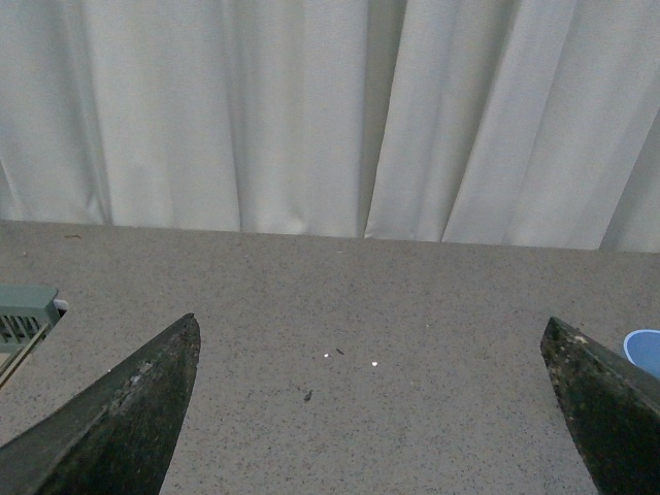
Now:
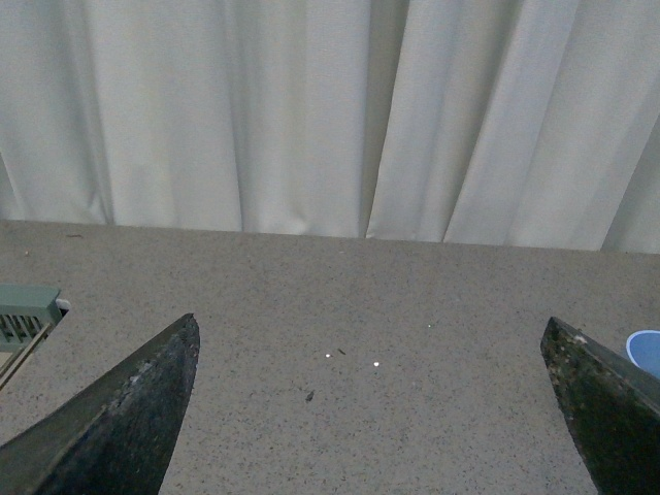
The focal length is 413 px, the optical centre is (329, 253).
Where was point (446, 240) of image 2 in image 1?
[444, 240]
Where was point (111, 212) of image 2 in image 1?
[110, 213]
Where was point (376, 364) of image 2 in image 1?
[375, 364]
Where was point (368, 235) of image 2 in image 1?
[367, 235]
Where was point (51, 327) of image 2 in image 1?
[49, 327]
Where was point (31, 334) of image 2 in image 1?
[29, 335]
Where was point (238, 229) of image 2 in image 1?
[237, 229]
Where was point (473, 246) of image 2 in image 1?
[472, 246]
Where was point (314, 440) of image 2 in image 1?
[312, 440]
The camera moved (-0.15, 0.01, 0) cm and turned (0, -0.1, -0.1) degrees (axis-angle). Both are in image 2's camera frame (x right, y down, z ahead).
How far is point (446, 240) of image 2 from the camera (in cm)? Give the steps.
In image 1: (444, 240)
Lens distortion: small
Without the rotation = (444, 240) rotated by (0, 0.1, 0.1) degrees = (445, 240)
Disparity in x = 445 - 446 = -1 px, too small to triangulate
Depth ≈ 67.2 cm
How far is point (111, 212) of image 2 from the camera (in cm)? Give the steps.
In image 1: (110, 213)
Lens distortion: small
Without the rotation = (110, 213) rotated by (0, 0.1, 0.1) degrees = (111, 213)
Disparity in y = 213 - 212 = 1 px, too small to triangulate
Depth ≈ 66.5 cm
